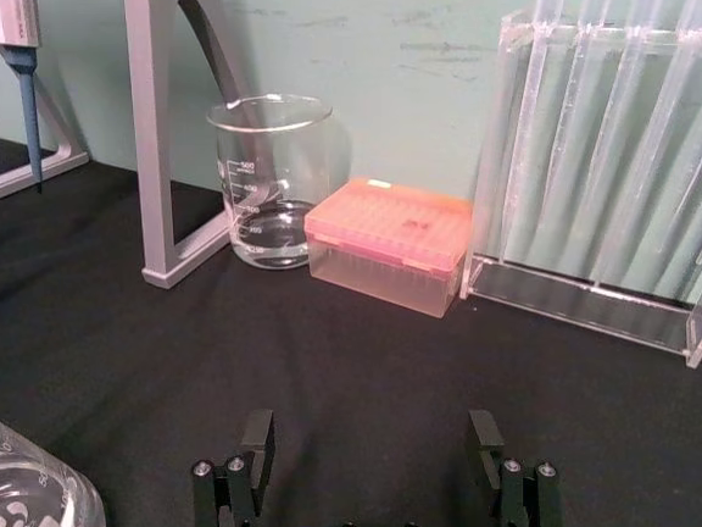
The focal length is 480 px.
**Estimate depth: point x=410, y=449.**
Approximately 9.9 inches

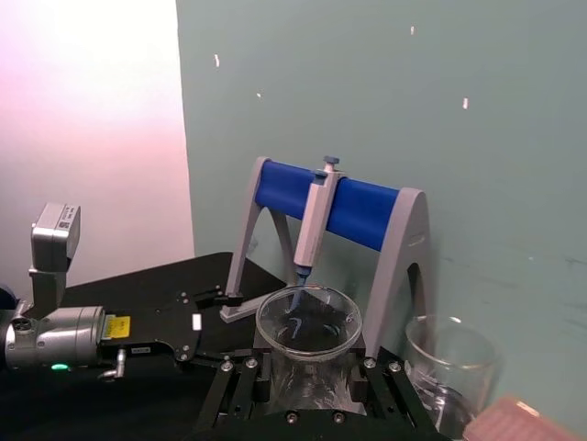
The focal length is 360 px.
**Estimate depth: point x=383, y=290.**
Approximately 14.8 inches

